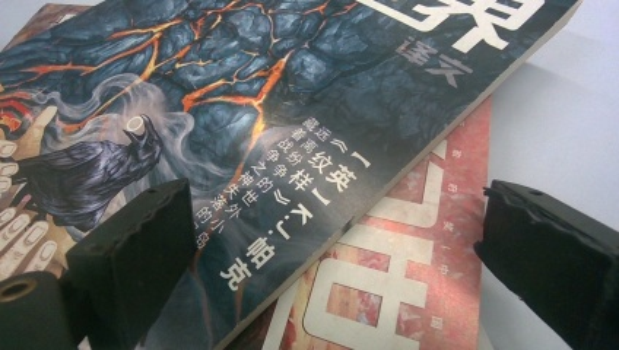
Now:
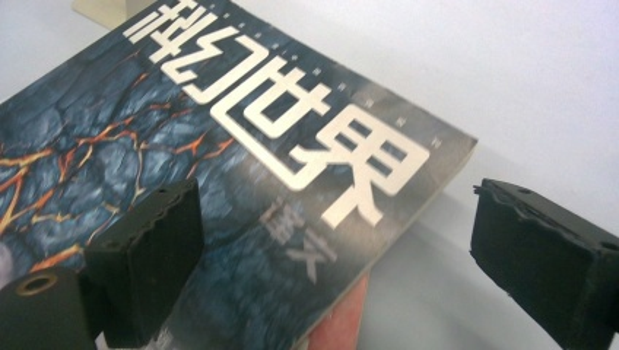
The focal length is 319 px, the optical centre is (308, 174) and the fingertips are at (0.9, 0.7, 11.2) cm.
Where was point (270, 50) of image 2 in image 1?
out of view
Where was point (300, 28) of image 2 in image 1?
out of view
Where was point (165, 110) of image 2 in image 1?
out of view
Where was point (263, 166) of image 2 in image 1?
[390, 18]
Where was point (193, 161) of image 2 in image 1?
[322, 18]
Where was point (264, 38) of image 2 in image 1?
out of view
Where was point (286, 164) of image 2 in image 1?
[411, 16]
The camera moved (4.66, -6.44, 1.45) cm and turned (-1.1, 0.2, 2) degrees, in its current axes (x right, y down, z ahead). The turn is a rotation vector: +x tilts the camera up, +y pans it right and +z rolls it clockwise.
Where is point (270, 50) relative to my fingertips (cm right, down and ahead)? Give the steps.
In image 1: out of view, so can't triangulate
Depth ≈ 15.6 cm
Right of the camera = (x − centre x) × depth / focal length = (270 − 308) × 15.6 / 319 = -1.9 cm
Down from the camera = (y − centre y) × depth / focal length = (50 − 174) × 15.6 / 319 = -6.1 cm
Offset = (right, down, depth) − fingertips = (-1.9, -6.1, 15.6) − (0.9, 0.7, 11.2) = (-2.8, -6.8, 4.4) cm
If I closed now, would that point be between the fingertips? no
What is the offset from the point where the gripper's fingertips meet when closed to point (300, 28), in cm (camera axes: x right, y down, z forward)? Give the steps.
In image 1: out of view, so can't triangulate
Depth ≈ 19.4 cm
Right of the camera = (x − centre x) × depth / focal length = (300 − 308) × 19.4 / 319 = -0.5 cm
Down from the camera = (y − centre y) × depth / focal length = (28 − 174) × 19.4 / 319 = -8.9 cm
Offset = (right, down, depth) − fingertips = (-0.5, -8.9, 19.4) − (0.9, 0.7, 11.2) = (-1.4, -9.6, 8.2) cm
If I closed now, would that point be between the fingertips? no
